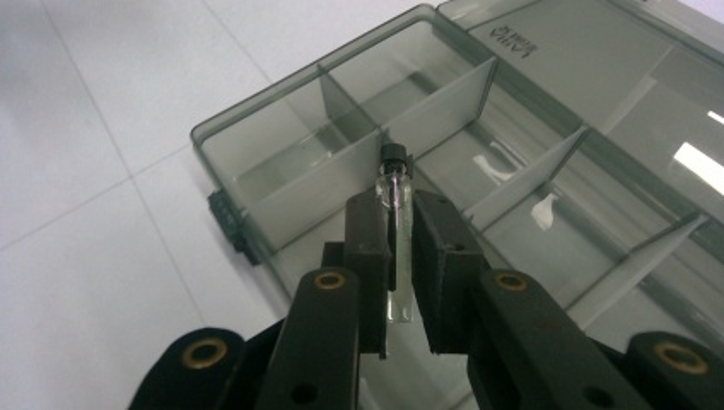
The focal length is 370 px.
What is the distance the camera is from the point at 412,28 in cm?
18.8

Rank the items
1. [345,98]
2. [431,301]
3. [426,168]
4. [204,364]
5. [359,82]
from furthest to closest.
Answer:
[359,82] → [426,168] → [345,98] → [431,301] → [204,364]

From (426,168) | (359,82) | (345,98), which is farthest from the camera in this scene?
(359,82)

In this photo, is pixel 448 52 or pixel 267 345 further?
pixel 448 52

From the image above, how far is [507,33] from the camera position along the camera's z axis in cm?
22.5

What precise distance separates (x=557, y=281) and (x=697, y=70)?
0.507 ft

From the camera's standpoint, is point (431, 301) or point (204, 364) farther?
point (431, 301)

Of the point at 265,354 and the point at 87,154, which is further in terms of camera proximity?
the point at 87,154

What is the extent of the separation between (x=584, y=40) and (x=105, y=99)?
0.289m

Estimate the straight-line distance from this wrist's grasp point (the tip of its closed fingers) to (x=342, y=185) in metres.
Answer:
0.053

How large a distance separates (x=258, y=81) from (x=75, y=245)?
0.421 ft

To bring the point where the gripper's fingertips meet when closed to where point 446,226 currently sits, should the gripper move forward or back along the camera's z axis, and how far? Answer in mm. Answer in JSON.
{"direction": "back", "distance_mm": 28}

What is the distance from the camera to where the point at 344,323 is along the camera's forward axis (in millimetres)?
59

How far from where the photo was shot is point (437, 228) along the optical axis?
0.270ft

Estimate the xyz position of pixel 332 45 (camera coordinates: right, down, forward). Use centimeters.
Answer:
(-1.8, -9.9, 23.0)

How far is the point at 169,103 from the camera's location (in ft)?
0.712

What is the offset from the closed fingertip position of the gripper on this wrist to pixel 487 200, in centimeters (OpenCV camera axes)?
(3.6, -0.8, 2.0)

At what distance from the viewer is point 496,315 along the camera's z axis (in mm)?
62

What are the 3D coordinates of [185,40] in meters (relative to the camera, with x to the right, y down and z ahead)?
(-0.115, -0.107, 0.241)

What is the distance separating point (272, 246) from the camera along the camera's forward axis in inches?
6.45

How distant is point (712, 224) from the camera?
0.122 meters

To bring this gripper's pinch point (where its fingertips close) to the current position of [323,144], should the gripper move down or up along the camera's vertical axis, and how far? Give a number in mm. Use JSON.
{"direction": "up", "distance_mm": 38}

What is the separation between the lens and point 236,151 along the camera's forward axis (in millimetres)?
164

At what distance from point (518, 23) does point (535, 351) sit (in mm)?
233

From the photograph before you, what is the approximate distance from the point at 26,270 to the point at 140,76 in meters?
0.125

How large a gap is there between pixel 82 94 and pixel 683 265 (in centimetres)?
32.7

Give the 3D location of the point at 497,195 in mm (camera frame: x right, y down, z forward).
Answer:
(50, -3, 136)
